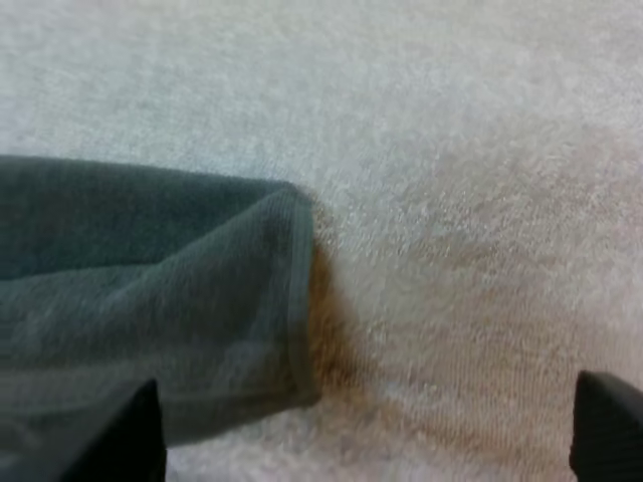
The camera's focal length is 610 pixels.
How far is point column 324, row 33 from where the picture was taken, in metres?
0.337 m
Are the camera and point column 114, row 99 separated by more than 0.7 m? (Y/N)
N
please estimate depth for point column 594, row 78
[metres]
0.340 m
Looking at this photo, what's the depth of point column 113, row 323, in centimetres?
26.5 cm
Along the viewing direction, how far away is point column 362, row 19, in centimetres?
33.9 cm
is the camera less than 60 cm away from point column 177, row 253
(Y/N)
Y
